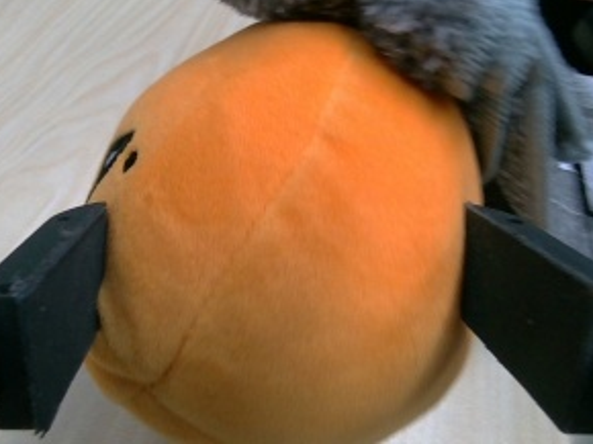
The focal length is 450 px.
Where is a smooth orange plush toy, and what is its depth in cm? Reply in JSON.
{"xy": [287, 183], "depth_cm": 8.9}
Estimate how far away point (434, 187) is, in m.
0.09
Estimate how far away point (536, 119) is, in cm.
11.4
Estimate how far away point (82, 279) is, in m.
0.08
